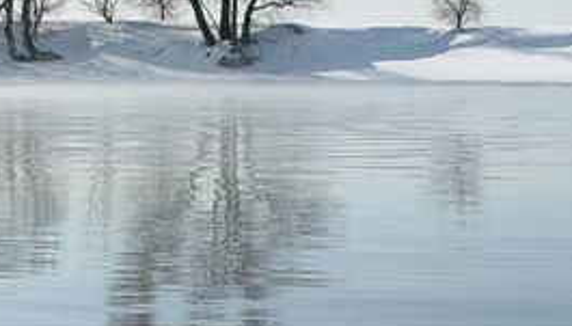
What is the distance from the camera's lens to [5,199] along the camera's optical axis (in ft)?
40.8

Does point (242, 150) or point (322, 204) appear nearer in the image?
point (322, 204)

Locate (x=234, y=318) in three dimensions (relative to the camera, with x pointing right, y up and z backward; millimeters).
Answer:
(-253, -761, -6918)

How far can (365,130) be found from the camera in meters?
23.9

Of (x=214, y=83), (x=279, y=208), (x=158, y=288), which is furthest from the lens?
(x=214, y=83)

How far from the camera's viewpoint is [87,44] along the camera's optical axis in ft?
226

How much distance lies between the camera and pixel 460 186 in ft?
44.8

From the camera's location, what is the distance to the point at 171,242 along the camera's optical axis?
9.70 metres

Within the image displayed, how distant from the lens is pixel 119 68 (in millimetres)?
63500

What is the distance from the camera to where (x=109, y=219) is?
434 inches

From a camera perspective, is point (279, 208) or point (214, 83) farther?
point (214, 83)

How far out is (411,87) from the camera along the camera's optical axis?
5318cm

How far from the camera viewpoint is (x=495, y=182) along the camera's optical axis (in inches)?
554

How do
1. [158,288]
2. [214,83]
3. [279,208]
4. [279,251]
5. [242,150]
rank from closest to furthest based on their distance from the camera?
[158,288]
[279,251]
[279,208]
[242,150]
[214,83]

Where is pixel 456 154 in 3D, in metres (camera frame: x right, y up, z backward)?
(2.18, 0.11, -18.01)

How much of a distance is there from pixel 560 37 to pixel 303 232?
6918 cm

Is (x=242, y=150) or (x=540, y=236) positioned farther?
(x=242, y=150)

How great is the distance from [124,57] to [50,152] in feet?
158

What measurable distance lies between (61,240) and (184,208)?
84.4 inches

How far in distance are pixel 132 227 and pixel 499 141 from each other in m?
11.1

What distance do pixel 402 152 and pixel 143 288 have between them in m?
10.9

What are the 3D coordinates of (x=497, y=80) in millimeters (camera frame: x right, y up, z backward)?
(8987, 3484, -59719)

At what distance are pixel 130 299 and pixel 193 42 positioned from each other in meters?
61.0
